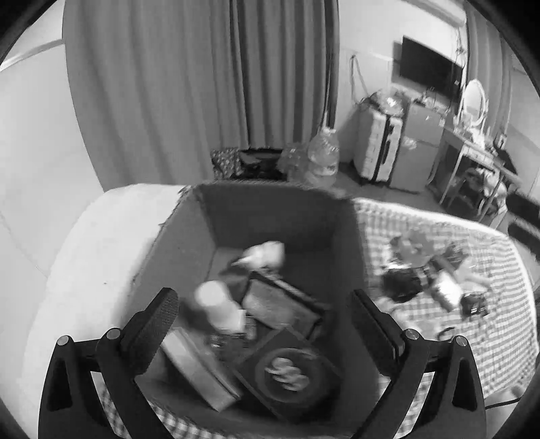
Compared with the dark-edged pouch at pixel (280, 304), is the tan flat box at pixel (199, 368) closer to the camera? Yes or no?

Yes

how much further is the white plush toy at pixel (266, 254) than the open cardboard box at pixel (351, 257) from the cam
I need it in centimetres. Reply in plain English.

How much farther the white plush toy at pixel (266, 254) is than the open cardboard box at pixel (351, 257) from the camera: 8.8 cm.

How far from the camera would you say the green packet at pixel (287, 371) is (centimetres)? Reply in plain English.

Looking through the camera, the green packet at pixel (287, 371) is about 16.6 cm away.

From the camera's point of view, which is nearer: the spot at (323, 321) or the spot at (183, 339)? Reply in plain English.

The nearer to the camera, of the spot at (323, 321) and the spot at (183, 339), is the spot at (183, 339).

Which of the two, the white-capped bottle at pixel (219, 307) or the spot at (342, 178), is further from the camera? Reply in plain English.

As for the white-capped bottle at pixel (219, 307) and the spot at (342, 178), the farther away is the spot at (342, 178).

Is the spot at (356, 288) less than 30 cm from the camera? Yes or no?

Yes

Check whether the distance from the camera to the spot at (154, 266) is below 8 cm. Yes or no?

No

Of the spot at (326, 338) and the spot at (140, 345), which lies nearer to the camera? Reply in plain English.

Of the spot at (326, 338) and the spot at (140, 345), the one in front from the camera's view is the spot at (140, 345).

